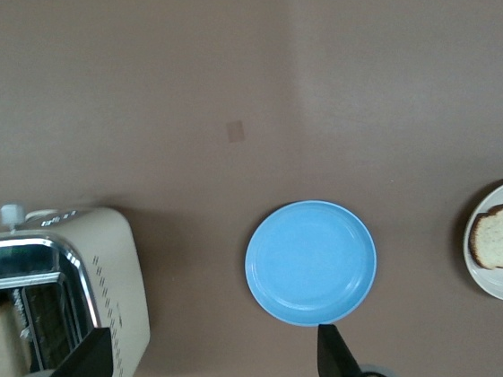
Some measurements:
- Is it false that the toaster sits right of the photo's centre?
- yes
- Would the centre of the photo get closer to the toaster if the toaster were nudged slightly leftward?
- no
